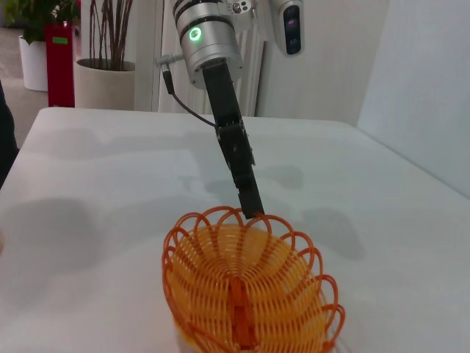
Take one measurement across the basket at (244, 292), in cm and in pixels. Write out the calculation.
Physical span ≈ 12.7 cm
Opposite edges: (162, 279), (333, 279)
Span in pixels = 333 - 162 = 171 px
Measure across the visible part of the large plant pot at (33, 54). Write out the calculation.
Physical span ≈ 34.8 cm
Opposite edges: (32, 43), (35, 90)
Span in pixels = √((35 - 32)² + (90 - 43)²) = 47 px
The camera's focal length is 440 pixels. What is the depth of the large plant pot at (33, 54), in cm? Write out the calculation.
Depth = focal length · physical span / span in pixels = 440 · 34.8 / 47 = 325.8 cm
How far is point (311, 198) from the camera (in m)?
0.57
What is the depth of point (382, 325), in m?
0.36
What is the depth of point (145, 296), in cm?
36.2
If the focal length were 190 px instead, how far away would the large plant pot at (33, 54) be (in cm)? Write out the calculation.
Depth = focal length · physical span / span in pixels = 190 · 34.8 / 47 = 140.7 cm
